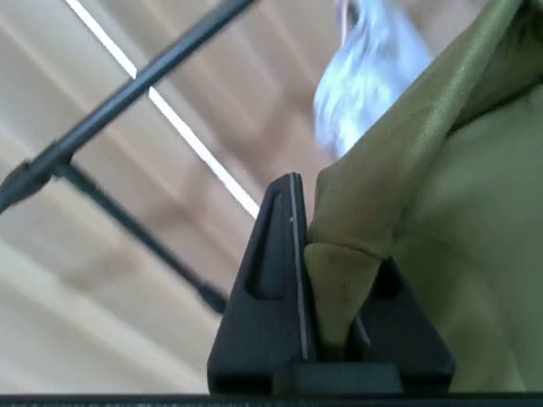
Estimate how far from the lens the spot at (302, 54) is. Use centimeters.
Around 73.1 centimeters

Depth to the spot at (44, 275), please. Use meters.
Around 0.768 meters

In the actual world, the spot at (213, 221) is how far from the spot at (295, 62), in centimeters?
Around 38.4 centimeters

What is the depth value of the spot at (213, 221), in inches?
Around 33.3 inches

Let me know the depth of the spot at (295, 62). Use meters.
Around 0.735 meters

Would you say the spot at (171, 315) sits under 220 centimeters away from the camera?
Yep

